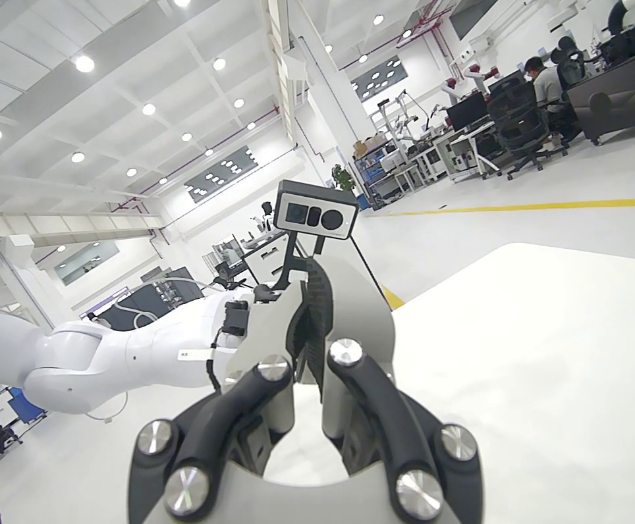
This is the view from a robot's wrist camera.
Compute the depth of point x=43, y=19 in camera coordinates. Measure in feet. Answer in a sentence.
The depth is 8.1 ft.
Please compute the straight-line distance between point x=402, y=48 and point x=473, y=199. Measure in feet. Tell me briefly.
14.2 ft
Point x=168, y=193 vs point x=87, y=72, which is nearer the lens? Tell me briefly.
Point x=87, y=72.
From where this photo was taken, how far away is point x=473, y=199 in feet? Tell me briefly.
12.5 ft, roughly.
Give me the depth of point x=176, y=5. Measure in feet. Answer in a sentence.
It's roughly 10.4 ft from the lens.
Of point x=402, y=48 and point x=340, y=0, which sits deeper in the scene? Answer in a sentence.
That would be point x=402, y=48.
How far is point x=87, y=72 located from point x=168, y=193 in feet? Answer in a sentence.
I'd say 10.7 ft.
